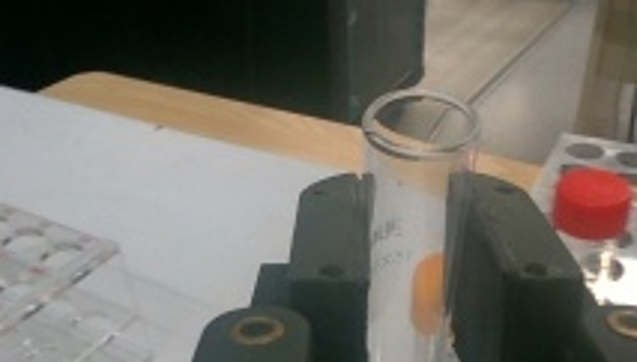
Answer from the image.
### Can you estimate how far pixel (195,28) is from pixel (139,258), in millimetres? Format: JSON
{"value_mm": 1175}

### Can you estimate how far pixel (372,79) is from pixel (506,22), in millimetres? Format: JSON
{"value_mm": 1331}

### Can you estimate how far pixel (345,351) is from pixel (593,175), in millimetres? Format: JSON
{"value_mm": 125}

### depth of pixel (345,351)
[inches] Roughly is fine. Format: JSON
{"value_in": 3}

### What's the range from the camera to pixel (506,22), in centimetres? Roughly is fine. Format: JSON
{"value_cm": 293}

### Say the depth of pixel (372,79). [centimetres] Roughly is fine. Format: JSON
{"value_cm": 187}

